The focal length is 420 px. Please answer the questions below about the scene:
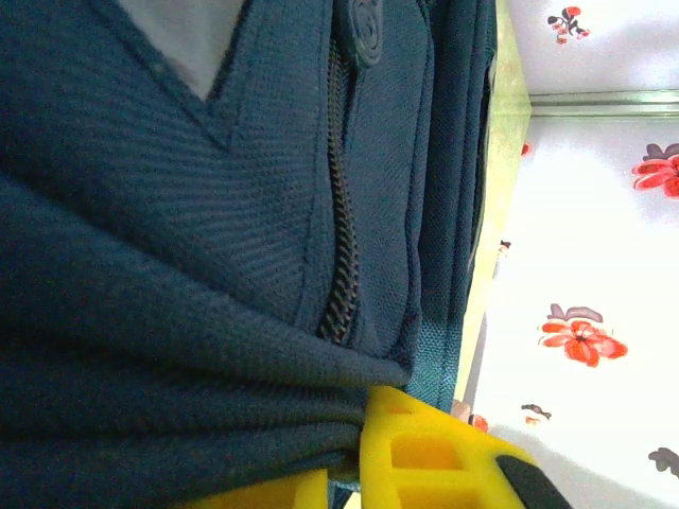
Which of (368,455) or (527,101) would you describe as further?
(527,101)

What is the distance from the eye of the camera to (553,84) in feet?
2.109

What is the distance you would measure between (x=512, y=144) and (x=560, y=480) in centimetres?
49.5

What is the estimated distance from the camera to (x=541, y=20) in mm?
517

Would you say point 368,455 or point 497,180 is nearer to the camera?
point 368,455

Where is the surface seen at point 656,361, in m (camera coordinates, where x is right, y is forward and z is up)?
(0.436, 0.568, -0.147)

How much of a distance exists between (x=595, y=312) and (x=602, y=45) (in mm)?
369

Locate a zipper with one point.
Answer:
(337,265)

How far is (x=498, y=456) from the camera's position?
66 mm

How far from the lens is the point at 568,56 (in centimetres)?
57.2

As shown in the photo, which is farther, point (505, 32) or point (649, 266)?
point (649, 266)

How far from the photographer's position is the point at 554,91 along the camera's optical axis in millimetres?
661

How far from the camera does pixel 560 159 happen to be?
2.223ft

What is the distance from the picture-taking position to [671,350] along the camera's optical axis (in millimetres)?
562

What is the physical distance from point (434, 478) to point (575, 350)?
2.177ft

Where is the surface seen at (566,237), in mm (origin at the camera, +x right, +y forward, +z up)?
(358, 654, 27)

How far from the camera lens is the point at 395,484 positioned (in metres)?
0.059

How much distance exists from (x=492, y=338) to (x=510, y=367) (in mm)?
51
